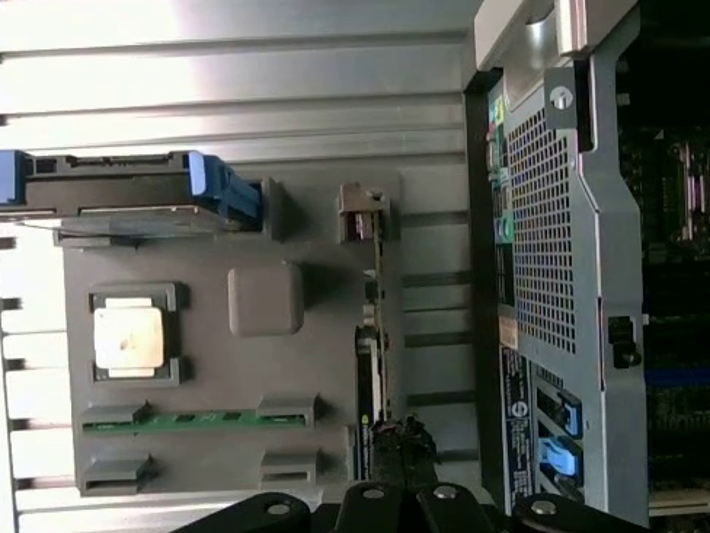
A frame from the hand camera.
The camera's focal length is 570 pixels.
Answer this for the image: pixel (341, 313) closer to the camera than pixel (379, 326)?
=> No
What depth does the camera see pixel (579, 459) at in inches?
=> 9.1
More than 32 inches between the camera and pixel (200, 310)?
=> No
Under 7 inches from the camera, pixel (667, 363)?
=> No
